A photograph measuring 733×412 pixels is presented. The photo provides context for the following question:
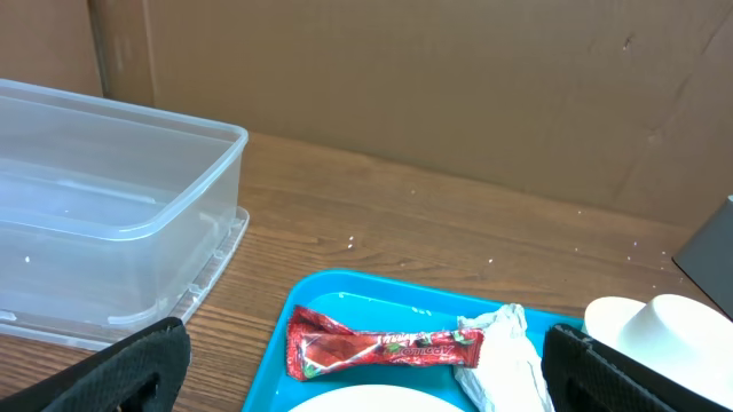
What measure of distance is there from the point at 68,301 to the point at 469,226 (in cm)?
40.9

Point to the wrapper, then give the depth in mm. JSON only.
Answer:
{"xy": [384, 345], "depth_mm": 248}

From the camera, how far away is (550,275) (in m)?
0.421

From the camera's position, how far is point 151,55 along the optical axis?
58.7 centimetres

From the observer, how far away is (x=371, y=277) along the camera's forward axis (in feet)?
1.110

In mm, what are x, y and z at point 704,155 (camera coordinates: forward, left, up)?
(552, -506, 78)

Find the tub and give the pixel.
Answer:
(103, 218)

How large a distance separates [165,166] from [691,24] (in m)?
0.660

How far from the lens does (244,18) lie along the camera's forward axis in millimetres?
543

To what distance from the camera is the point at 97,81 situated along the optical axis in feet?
2.073

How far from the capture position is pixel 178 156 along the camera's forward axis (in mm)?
373

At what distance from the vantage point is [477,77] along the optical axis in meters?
0.538

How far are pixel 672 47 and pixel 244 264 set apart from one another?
60.1cm

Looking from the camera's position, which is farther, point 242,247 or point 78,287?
point 242,247

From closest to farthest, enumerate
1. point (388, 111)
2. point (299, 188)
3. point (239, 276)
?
point (239, 276) → point (299, 188) → point (388, 111)

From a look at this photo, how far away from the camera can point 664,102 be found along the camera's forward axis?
523mm

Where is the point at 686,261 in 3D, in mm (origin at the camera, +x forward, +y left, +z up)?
(474, -412, -70)

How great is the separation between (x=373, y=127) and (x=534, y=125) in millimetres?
245

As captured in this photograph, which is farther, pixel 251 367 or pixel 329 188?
pixel 329 188
